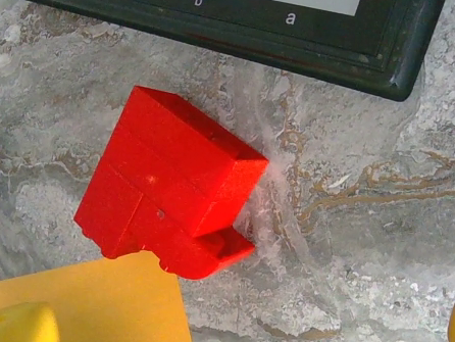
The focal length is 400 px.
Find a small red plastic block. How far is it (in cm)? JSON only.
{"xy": [174, 178], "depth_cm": 16.9}
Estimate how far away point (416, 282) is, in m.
0.16
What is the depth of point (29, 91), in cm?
26.3
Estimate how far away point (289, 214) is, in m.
0.18
